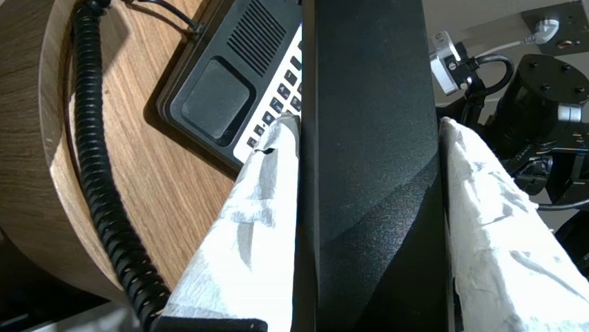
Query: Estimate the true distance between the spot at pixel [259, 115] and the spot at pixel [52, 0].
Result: Straight line: 170 mm.
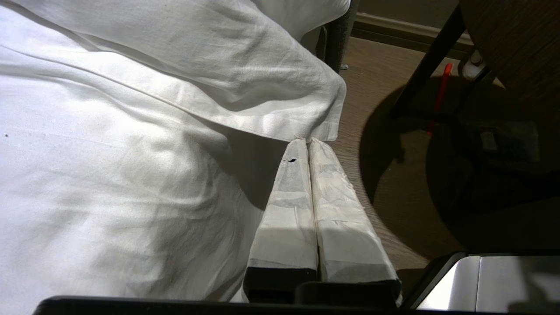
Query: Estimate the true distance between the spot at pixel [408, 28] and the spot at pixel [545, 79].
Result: Straight line: 599 mm.
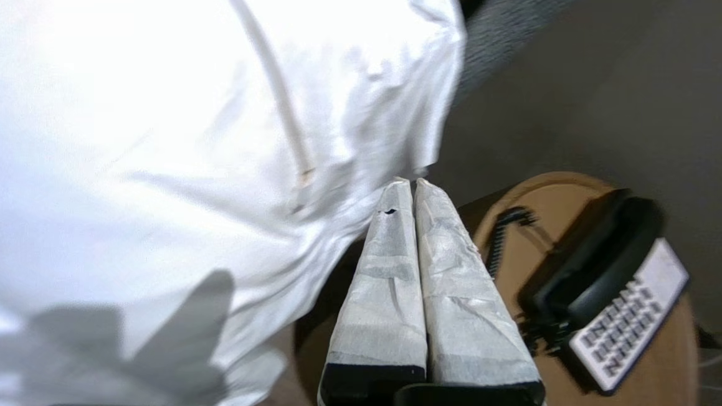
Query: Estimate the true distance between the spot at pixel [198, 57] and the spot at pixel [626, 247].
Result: Straight line: 458 mm.
